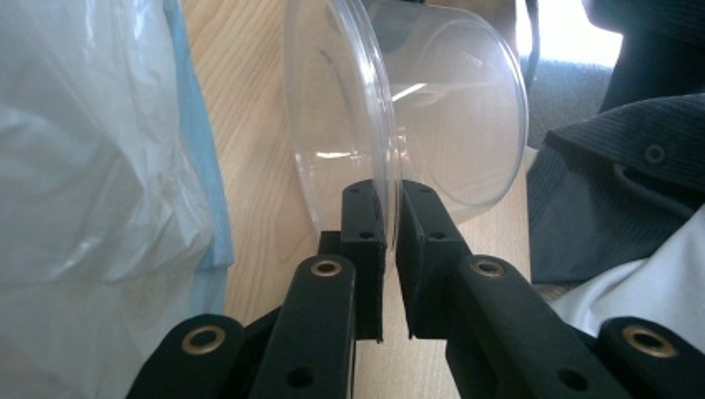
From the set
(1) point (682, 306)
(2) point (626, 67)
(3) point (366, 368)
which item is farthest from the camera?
(2) point (626, 67)

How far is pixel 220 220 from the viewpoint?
0.645 ft

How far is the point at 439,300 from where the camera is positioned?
8.2cm

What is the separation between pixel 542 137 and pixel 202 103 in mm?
259

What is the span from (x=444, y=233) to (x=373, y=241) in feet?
0.053

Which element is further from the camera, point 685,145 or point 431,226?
point 685,145

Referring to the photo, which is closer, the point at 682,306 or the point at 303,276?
the point at 303,276

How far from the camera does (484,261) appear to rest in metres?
0.076

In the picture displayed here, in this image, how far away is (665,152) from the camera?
219 mm

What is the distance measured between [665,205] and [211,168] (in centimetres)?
27.3

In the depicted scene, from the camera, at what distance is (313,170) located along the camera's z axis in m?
0.209

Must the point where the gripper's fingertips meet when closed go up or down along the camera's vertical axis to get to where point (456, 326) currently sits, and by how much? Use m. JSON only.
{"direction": "down", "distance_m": 0.019}

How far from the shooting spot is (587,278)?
0.222 metres

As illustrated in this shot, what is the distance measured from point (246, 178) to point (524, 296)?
6.91 inches

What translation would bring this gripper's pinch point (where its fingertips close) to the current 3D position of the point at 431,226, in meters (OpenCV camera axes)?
(0.009, -0.001, -0.030)

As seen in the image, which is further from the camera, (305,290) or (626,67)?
(626,67)

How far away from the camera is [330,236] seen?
0.092 metres

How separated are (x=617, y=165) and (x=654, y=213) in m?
0.039

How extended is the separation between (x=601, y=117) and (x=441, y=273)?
0.800 ft

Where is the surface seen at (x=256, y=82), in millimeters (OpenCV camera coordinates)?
(-66, -81, 249)

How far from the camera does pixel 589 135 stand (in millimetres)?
256

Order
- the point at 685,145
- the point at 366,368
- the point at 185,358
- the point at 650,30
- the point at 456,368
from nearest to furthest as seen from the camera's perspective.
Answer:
the point at 185,358 < the point at 456,368 < the point at 366,368 < the point at 685,145 < the point at 650,30

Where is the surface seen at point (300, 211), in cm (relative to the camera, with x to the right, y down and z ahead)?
(-2.9, 0.7, 20.1)

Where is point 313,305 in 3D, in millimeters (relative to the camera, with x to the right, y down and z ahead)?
(-7, 18, 63)

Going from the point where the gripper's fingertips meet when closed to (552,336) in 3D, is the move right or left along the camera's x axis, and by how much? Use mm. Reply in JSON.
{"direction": "right", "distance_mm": 21}

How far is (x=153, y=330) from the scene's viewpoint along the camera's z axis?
17.1 cm

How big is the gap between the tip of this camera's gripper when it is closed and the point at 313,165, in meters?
0.105
